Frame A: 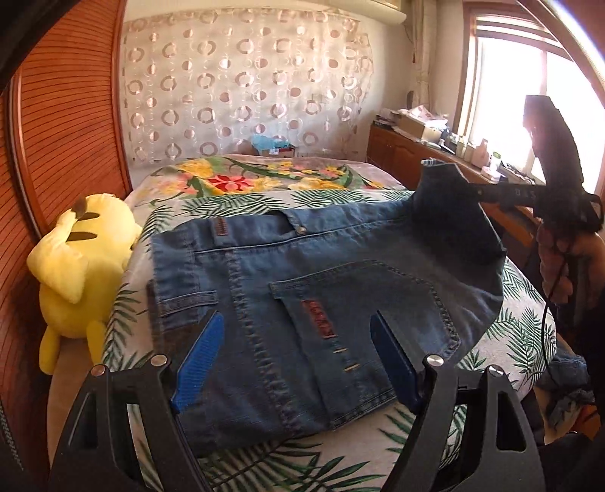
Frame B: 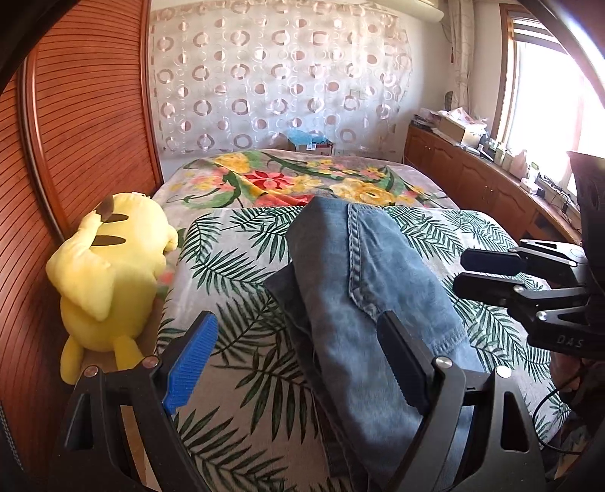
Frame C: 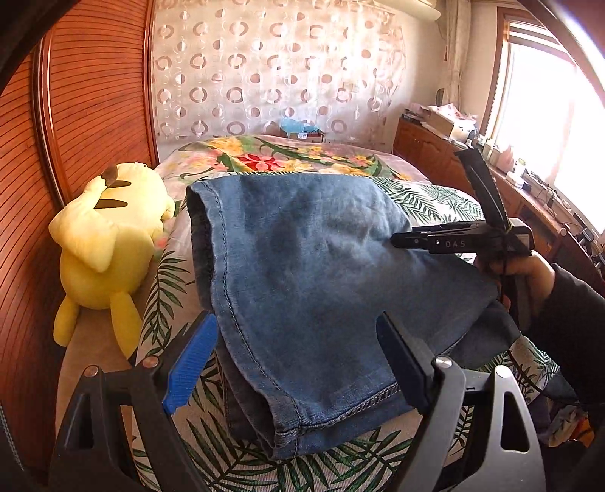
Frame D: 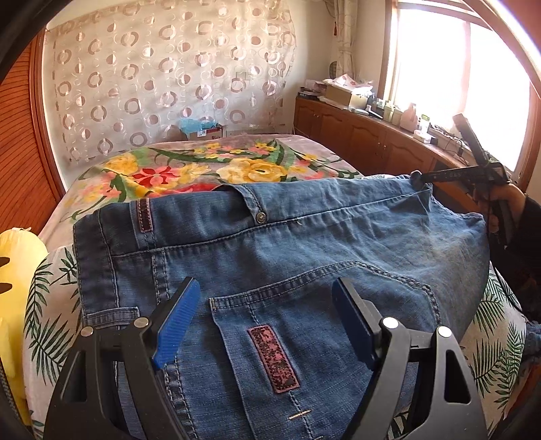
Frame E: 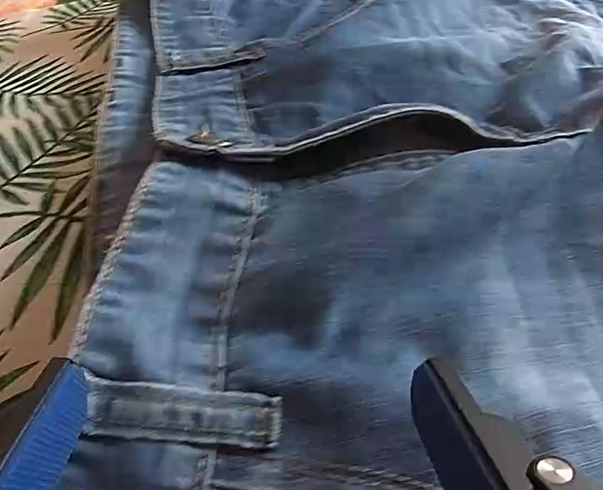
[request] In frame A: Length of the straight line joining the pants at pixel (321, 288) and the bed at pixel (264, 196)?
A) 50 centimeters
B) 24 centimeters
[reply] B)
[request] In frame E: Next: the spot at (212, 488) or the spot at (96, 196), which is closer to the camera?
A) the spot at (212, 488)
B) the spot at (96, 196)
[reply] A)
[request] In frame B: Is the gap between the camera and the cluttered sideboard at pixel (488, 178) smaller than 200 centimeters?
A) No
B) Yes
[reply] B)
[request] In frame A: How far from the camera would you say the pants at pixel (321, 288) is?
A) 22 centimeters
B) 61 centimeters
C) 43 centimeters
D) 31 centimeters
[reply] A)
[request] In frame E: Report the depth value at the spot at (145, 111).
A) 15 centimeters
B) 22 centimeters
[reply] B)
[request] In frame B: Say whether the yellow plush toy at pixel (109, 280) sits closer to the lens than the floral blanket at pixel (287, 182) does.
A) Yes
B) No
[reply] A)
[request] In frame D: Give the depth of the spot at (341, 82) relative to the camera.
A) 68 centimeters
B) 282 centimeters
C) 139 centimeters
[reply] C)
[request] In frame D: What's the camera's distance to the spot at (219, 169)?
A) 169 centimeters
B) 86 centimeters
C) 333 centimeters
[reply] B)
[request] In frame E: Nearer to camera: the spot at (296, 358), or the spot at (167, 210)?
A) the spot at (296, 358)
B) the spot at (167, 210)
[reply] A)
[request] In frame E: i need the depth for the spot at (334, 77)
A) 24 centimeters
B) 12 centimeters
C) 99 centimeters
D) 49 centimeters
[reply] A)
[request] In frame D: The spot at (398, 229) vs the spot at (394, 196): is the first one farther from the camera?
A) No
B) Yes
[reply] A)
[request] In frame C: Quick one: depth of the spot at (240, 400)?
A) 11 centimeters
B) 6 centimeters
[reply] A)
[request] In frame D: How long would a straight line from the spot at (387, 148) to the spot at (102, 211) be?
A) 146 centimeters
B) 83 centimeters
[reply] A)
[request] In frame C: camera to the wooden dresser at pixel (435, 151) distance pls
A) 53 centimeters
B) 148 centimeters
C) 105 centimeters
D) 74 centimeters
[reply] B)
